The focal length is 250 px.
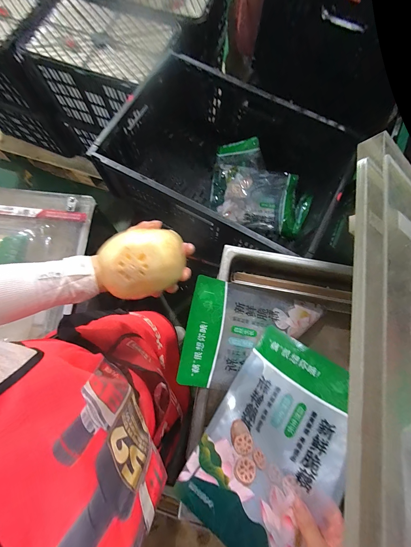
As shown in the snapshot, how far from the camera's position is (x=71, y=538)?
6.46 inches

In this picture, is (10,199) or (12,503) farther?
(10,199)

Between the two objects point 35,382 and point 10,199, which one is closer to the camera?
point 35,382

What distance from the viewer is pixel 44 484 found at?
166mm

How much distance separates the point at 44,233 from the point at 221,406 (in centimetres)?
68.7

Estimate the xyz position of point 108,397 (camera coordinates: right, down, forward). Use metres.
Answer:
(-0.103, 0.131, 0.263)

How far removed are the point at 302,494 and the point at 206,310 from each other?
30.0 cm

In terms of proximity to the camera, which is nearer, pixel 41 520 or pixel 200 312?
pixel 41 520

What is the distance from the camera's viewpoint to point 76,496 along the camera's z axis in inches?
6.97

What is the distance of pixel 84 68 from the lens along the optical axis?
84.6 cm

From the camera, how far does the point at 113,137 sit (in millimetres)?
639

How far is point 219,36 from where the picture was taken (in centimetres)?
124.1

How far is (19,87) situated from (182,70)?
31.19 inches

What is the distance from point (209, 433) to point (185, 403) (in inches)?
12.44

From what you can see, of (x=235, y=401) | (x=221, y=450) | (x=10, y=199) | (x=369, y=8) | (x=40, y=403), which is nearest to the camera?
(x=40, y=403)

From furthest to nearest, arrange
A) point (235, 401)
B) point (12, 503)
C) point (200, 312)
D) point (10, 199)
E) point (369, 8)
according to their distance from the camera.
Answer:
point (10, 199) > point (369, 8) > point (200, 312) > point (235, 401) > point (12, 503)

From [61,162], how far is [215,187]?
108.3cm

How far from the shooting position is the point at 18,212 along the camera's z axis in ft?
2.38

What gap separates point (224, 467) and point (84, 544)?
8.75 inches

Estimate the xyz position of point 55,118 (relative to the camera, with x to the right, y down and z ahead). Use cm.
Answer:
(-68.1, -70.0, 112.8)

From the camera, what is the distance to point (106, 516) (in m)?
0.19

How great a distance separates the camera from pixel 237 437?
0.36 m

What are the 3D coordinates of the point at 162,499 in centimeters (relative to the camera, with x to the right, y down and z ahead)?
(-10.1, 53.5, 58.8)
